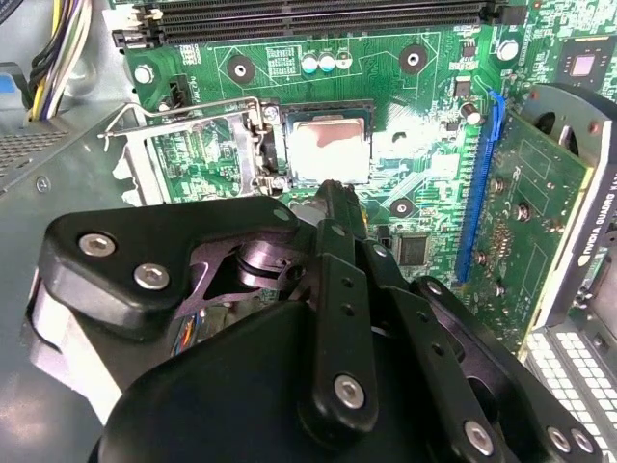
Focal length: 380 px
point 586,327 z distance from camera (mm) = 238
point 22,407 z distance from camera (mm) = 116
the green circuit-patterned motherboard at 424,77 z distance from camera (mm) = 168
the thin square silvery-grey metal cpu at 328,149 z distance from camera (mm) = 181
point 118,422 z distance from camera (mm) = 52
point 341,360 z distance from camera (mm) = 69
